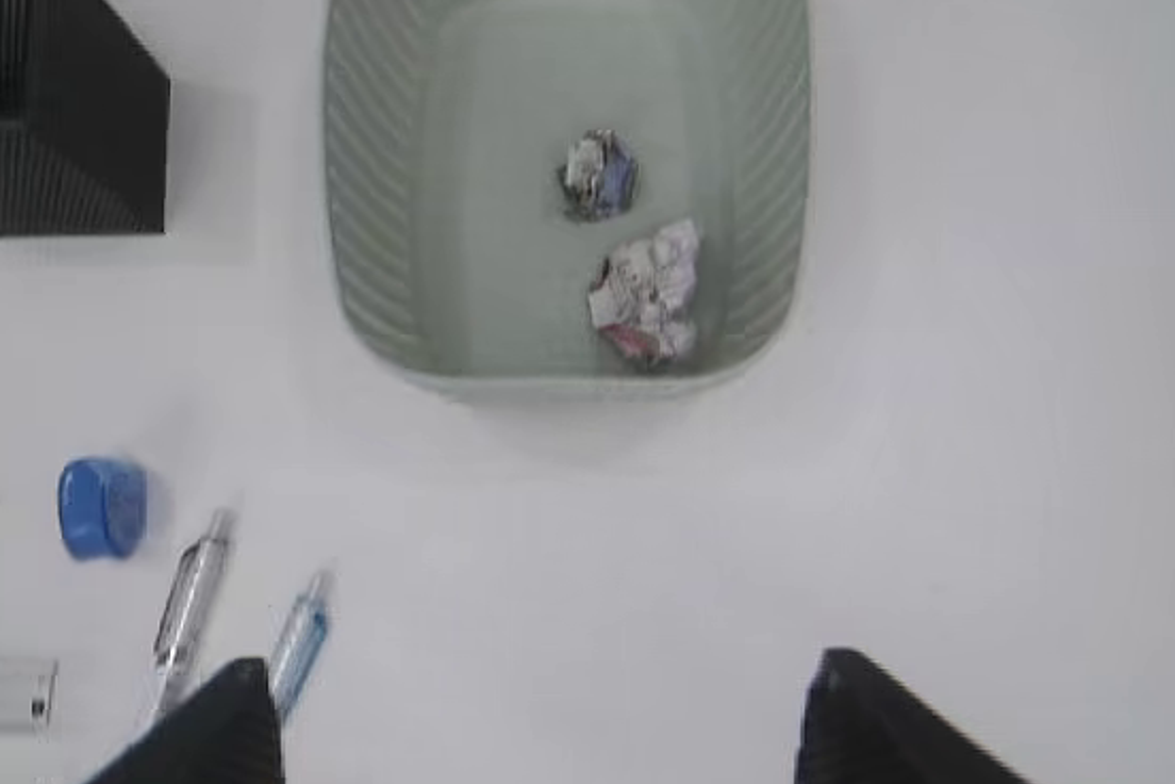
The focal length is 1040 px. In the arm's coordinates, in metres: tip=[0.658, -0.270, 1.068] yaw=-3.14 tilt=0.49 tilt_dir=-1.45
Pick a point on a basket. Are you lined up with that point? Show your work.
Basket: pixel (362, 186)
Spot straight below the gripper: (567, 573)
Error right in the image ≈ -0.072 m
Error up in the image ≈ 0.141 m
Image right, in the arm's axes = (cos(yaw), sin(yaw)) = (cos(-3.14), sin(-3.14)) = (-1.000, -0.002)
Image up, in the arm's axes = (-sin(yaw), cos(yaw)) = (0.002, -1.000)
Move = error right × image right + error up × image up = -0.072 × (-1.000, -0.002) + 0.141 × (0.002, -1.000) = (0.072, -0.141) m
Target = tip + move = (0.658, -0.270) + (0.072, -0.141) = (0.730, -0.411) m
Distance to move = √(0.072² + (-0.141)²) = 0.158 m
Lined up (within 0.02 m)? 0.158 ≥ 0.02, so no
